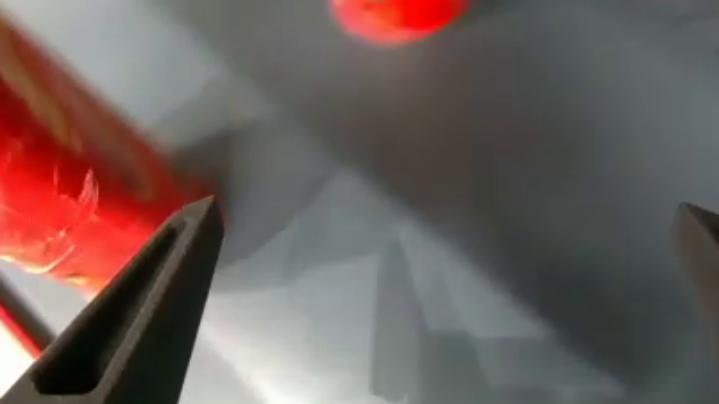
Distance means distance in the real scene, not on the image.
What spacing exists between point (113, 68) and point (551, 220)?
0.239m

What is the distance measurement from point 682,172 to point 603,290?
0.241 ft

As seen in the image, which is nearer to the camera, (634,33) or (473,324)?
(473,324)

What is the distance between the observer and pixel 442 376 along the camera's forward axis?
0.246 metres

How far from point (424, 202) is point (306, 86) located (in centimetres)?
8.9

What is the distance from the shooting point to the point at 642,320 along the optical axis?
0.246 meters

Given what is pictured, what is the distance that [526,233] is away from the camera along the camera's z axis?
0.268m

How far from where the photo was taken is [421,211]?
0.908 ft

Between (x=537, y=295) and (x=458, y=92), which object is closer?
(x=537, y=295)

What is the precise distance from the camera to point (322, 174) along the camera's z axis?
0.289 metres

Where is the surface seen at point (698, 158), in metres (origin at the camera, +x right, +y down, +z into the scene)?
(0.165, -0.022, 0.273)

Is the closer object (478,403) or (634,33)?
(478,403)

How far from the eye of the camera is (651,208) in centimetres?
26.6

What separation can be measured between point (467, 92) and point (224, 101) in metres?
0.125

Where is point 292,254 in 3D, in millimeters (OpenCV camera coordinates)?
(-30, 25, 274)

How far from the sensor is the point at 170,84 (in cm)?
31.6

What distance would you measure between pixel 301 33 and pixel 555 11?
13.7 centimetres

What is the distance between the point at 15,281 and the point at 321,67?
0.179 metres

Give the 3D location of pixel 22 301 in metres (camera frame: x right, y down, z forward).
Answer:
(-0.155, 0.046, 0.280)

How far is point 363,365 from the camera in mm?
251

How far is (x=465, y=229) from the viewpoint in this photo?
27.1cm
